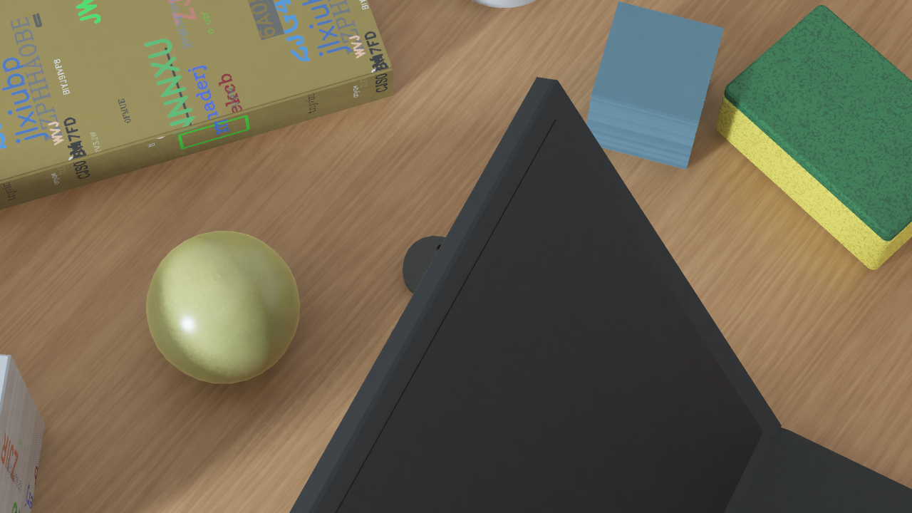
From the camera, how far is the ball at 223,307, in centimetres? -> ~76.9 centimeters
Say the depth of the block at 653,84. Report lengths in centimetres. -> ~82.1 centimeters
How far is the sponge at 830,132 from me, looking through this camera, in centimetres? -> ~82.3 centimeters
Please compare the spot at 406,362 and the spot at 653,216 and say which is nearer to the camera. -> the spot at 406,362
